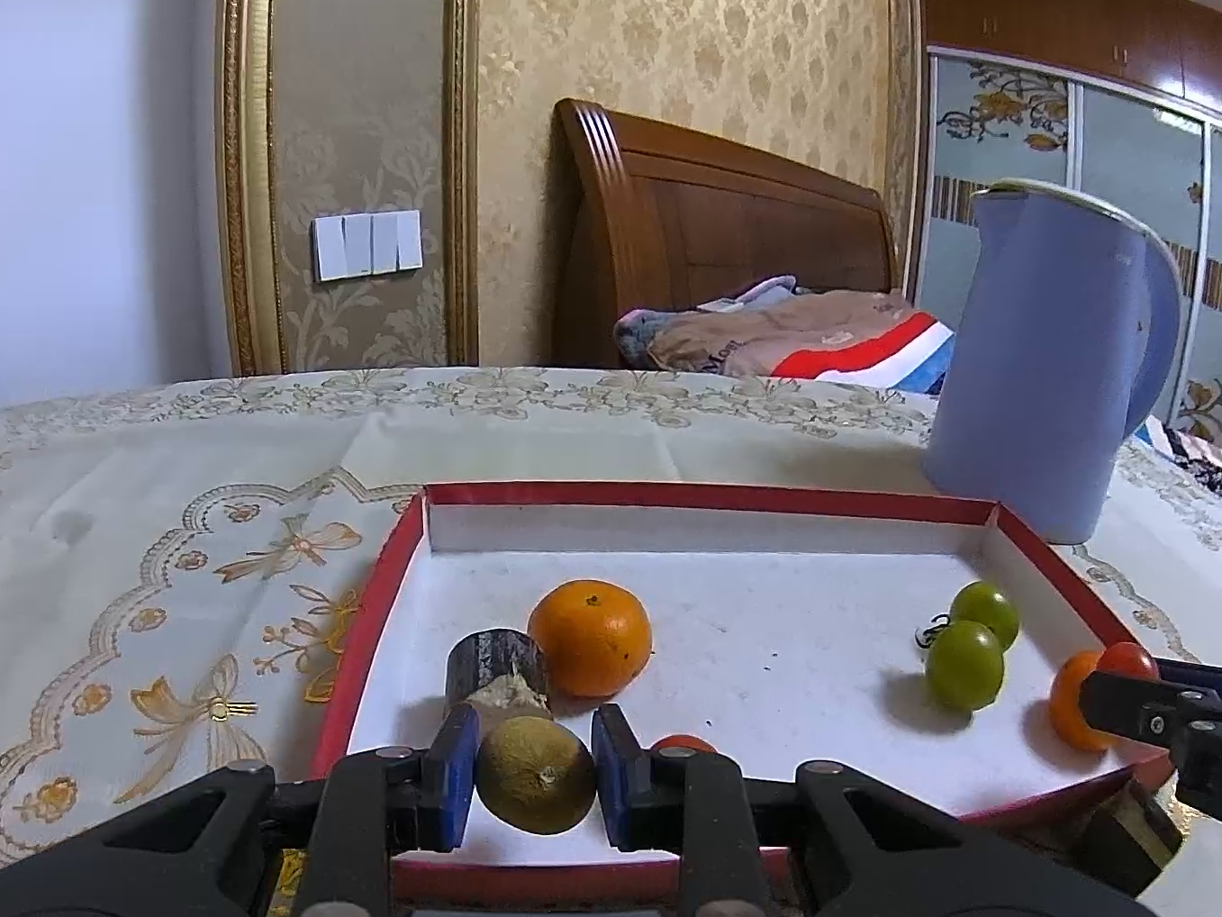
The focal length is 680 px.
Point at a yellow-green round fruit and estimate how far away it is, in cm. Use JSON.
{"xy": [532, 767], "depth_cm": 12.8}
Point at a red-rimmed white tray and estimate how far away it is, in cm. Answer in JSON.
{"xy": [788, 603], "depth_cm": 28.7}
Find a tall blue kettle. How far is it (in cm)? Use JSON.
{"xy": [1068, 340], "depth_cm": 30.7}
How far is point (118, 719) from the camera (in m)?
0.22
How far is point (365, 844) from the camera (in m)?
0.07
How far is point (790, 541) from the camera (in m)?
0.32
